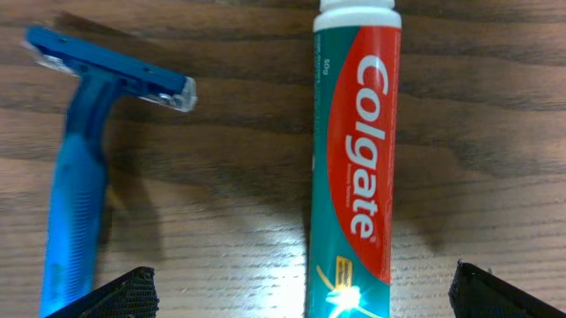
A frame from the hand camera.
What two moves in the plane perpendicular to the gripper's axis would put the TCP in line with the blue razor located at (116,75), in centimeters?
4.6 centimeters to the left, then 6.0 centimeters up.
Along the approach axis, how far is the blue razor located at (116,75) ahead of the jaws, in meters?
0.011 meters.
